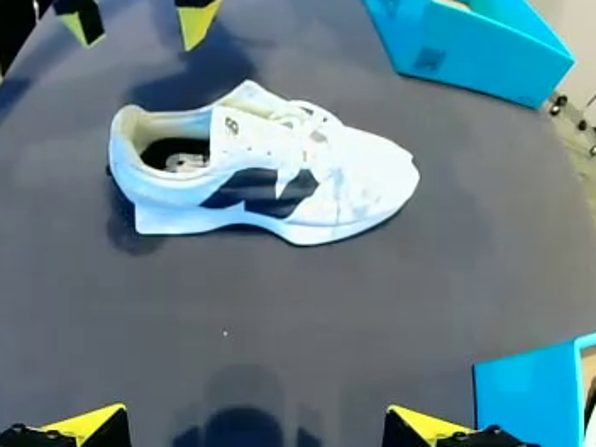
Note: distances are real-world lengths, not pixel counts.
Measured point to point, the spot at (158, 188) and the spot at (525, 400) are 42.4 cm apart.
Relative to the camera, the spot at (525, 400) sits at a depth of 29.8 cm.
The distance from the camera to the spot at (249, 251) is 33.5 cm.
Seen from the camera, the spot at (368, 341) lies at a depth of 31.1 cm.
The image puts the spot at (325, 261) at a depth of 34.1 cm.
